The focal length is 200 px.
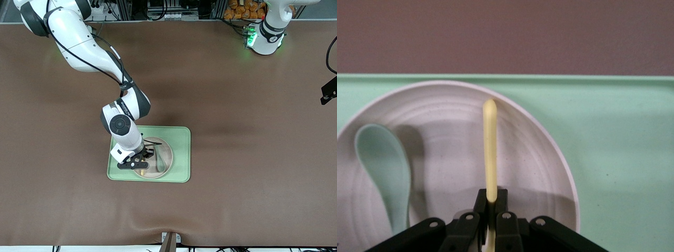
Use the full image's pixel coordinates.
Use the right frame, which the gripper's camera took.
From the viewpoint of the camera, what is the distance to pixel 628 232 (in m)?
0.161

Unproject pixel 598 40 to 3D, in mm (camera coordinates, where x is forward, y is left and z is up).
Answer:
(167, -76, 72)

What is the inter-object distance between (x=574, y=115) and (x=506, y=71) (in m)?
0.067

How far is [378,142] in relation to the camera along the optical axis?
0.157m

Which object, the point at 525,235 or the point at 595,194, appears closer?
the point at 525,235

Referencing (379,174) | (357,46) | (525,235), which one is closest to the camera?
(525,235)

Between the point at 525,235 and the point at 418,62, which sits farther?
the point at 418,62

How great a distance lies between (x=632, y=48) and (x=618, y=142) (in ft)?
0.252

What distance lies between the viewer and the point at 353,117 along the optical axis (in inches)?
6.34

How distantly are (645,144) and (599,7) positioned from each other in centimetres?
11.7

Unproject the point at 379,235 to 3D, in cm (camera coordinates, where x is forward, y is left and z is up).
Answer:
(16.3, 10.2, -8.8)

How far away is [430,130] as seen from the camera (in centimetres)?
17.1

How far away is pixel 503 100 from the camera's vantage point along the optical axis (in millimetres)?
149

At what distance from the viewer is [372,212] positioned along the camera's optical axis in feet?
0.530

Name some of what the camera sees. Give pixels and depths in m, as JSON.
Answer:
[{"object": "fork", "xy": [490, 152], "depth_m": 0.144}, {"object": "plate", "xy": [539, 157], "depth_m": 0.159}]

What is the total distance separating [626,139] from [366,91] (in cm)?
22.3

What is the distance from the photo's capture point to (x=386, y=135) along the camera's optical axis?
6.13 inches

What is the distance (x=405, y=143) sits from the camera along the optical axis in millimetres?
171
